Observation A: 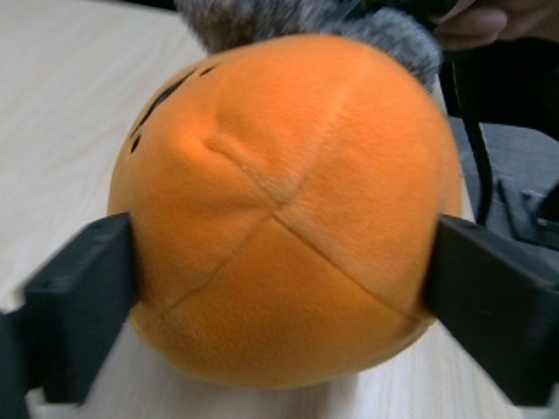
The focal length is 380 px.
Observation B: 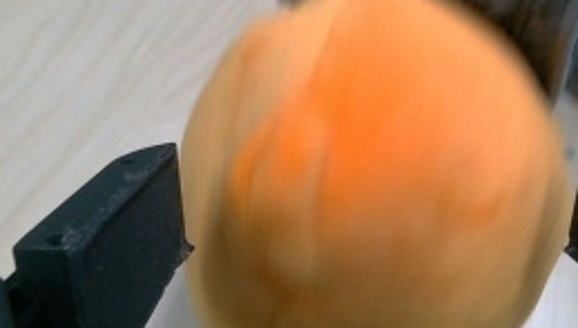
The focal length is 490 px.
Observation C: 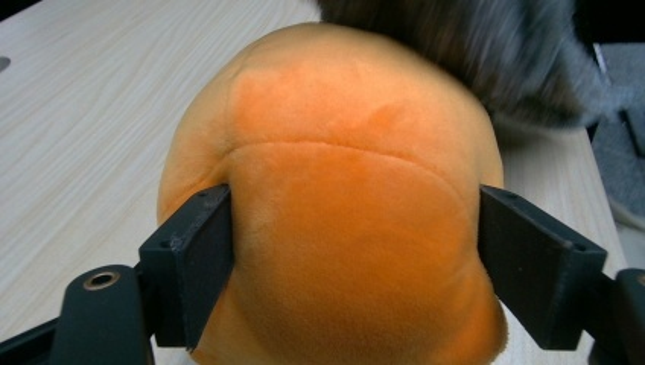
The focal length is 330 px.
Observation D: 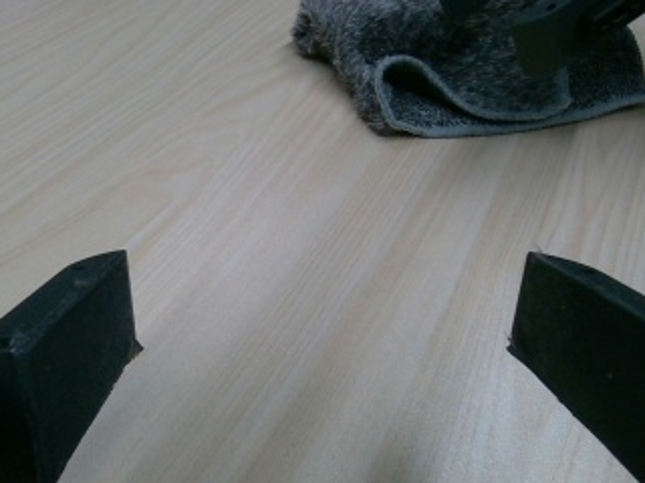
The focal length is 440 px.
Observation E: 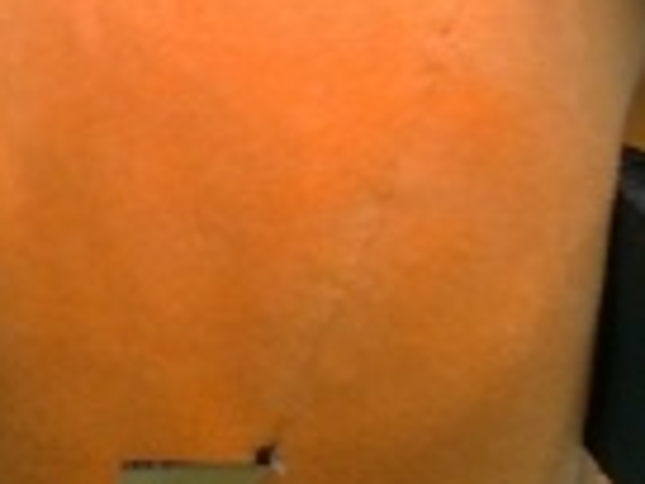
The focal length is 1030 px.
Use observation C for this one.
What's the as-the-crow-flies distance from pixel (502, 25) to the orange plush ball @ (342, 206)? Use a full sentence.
The segment joining pixel (502, 25) and the orange plush ball @ (342, 206) has a length of 8.9 centimeters.
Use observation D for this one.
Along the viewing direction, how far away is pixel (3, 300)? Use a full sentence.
The estimated depth of pixel (3, 300) from the camera is 15.6 centimeters.
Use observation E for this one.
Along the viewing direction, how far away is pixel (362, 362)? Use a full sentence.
As far as I can tell, pixel (362, 362) is 7.9 centimeters from the camera.
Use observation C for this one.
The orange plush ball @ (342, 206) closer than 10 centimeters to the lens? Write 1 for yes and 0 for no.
1
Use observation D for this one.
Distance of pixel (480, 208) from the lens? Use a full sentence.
The distance from the camera to pixel (480, 208) is 20.1 centimeters.
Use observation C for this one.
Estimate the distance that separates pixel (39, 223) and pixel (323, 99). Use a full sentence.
Pixel (323, 99) lies at a distance from pixel (39, 223) of about 20.6 centimeters.
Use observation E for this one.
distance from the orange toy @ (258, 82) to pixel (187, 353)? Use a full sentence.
The straight-line distance between the orange toy @ (258, 82) and pixel (187, 353) is 2.1 centimeters.
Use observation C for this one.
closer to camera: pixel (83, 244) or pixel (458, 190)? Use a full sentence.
Of pixel (83, 244) and pixel (458, 190), nearest the camera position is pixel (458, 190).
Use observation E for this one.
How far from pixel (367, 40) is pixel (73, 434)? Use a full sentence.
Between pixel (73, 434) and pixel (367, 40), the distance is 3.8 centimeters.
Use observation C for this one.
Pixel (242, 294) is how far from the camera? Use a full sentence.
The distance between the lens and pixel (242, 294) is 8.0 centimeters.
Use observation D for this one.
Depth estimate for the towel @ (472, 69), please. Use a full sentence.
In camera coordinates, the towel @ (472, 69) has a depth of 23.8 centimeters.
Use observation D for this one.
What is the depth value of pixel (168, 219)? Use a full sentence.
From where the picture was taken, pixel (168, 219) is about 18.6 centimeters away.
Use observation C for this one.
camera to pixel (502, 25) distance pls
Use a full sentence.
The distance from the camera to pixel (502, 25) is 11.1 centimeters.
